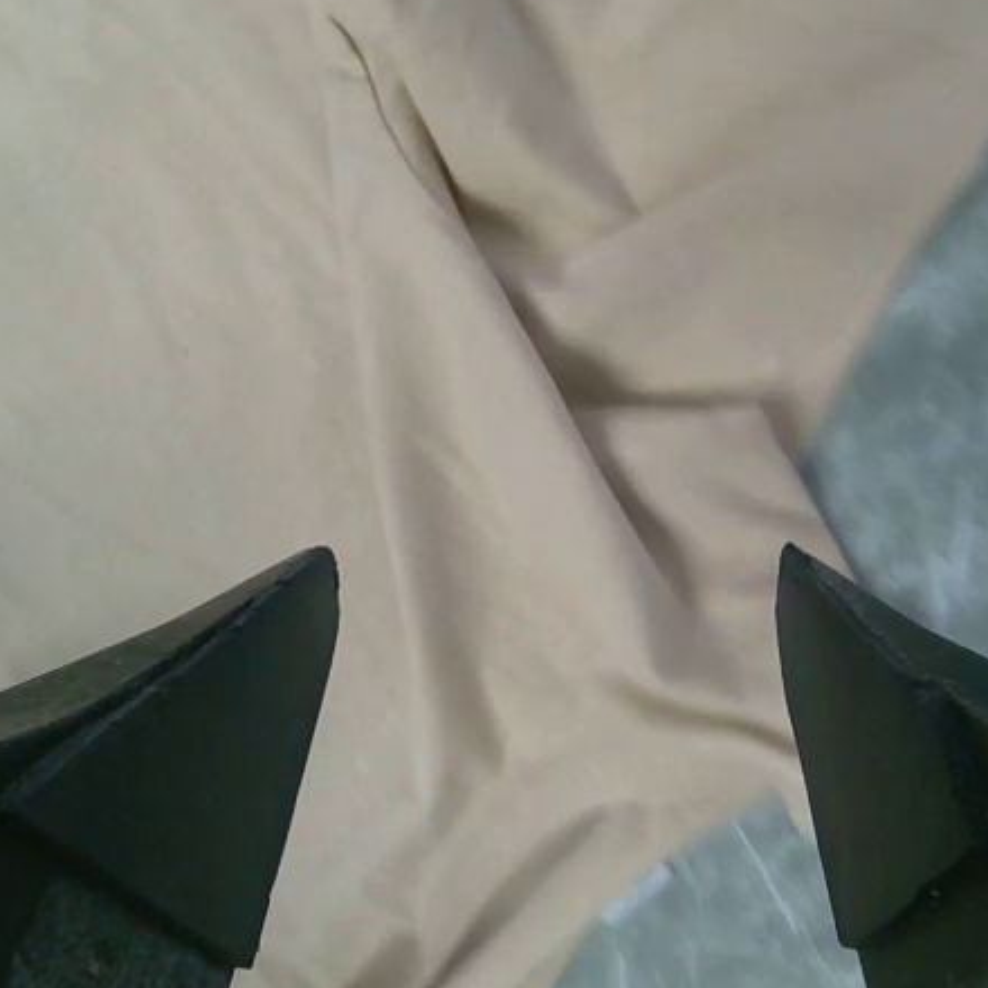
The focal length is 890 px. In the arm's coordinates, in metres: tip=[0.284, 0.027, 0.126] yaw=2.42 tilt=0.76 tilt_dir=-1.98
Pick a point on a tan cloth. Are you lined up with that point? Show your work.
Tan cloth: pixel (499, 326)
Spot straight below the gripper: (680, 463)
Offset right in the picture ≈ -0.055 m
Offset up in the picture ≈ 0.040 m
Picture right, in the arm's axes = (cos(yaw), sin(yaw)) = (cos(2.42), sin(2.42)) = (-0.751, 0.661)
Picture up, in the arm's axes = (-sin(yaw), cos(yaw)) = (-0.661, -0.751)
Move = offset right × picture right + offset up × picture up = -0.055 × (-0.751, 0.661) + 0.040 × (-0.661, -0.751) = (0.015, -0.066) m
New position = tip + move = (0.284, 0.027) + (0.015, -0.066) = (0.299, -0.039) m
Distance to move = √(0.015² + (-0.066)²) = 0.068 m
Lined up (within 0.02 m)? 0.068 ≥ 0.02, so no
